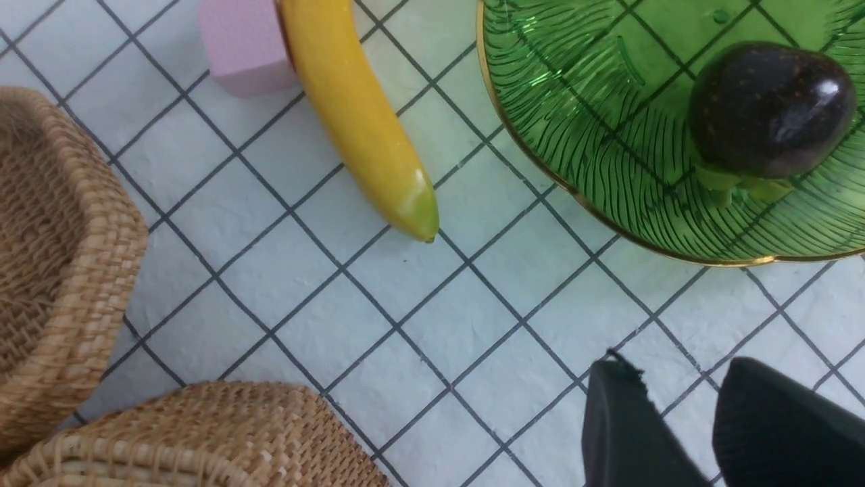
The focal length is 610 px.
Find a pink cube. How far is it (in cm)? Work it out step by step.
Position in the image: (243, 43)
Opposite edges: (206, 54), (282, 33)
Span in the image = √((282 - 206)² + (54 - 33)²) = 79 px
Physical span ≈ 3.7 cm
Depth = focal length · physical span / span in the image = 610 · 3.7 / 79 = 28.6 cm
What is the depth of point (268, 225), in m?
0.313
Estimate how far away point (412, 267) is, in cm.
30.9
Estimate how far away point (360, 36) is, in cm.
31.5
